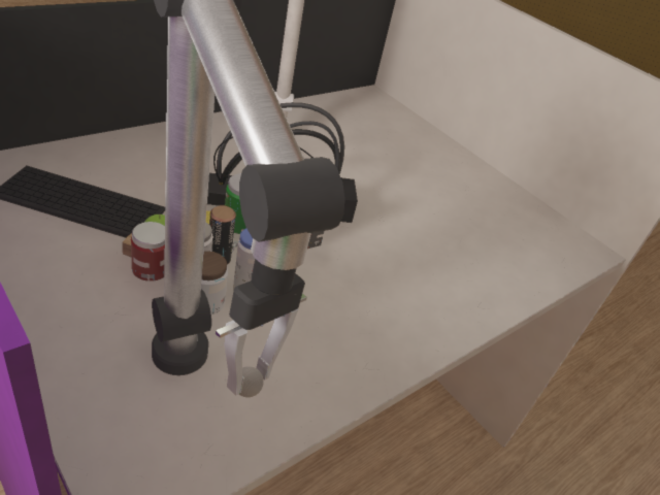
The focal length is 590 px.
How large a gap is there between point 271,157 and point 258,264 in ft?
0.394

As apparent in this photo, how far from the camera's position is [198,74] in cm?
72.3

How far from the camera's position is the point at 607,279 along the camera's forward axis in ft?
5.533

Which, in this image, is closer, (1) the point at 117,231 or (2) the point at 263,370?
(2) the point at 263,370

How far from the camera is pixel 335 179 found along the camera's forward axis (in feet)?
1.959

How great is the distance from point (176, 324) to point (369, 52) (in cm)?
140.4

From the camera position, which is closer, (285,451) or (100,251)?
(285,451)

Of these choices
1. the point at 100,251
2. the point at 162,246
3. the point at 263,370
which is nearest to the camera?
the point at 263,370

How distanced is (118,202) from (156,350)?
0.468 meters

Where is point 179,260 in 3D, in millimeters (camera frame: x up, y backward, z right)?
(-20, -917, -232)

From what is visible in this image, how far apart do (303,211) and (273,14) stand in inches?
52.27

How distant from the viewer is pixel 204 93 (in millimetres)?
745

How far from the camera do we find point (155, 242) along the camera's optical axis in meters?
1.174

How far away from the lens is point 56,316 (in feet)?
3.689

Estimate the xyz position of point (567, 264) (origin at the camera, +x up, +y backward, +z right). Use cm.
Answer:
(-4.5, -155.8, 62.3)

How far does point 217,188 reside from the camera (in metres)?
1.460

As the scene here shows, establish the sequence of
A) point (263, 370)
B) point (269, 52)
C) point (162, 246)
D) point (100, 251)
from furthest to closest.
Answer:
point (269, 52) > point (100, 251) > point (162, 246) > point (263, 370)

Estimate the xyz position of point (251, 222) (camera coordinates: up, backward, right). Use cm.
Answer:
(2.6, -60.9, -8.1)

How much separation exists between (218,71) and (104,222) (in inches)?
31.85

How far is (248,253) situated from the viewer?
1162 mm

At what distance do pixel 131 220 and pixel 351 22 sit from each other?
1.034 m

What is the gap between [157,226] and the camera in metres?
1.212
